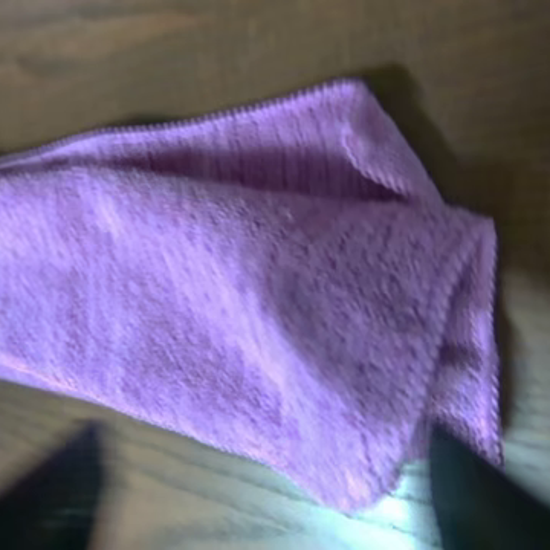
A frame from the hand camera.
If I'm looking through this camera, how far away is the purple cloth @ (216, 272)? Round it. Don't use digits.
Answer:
fifteen centimetres
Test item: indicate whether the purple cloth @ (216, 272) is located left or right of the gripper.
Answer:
left
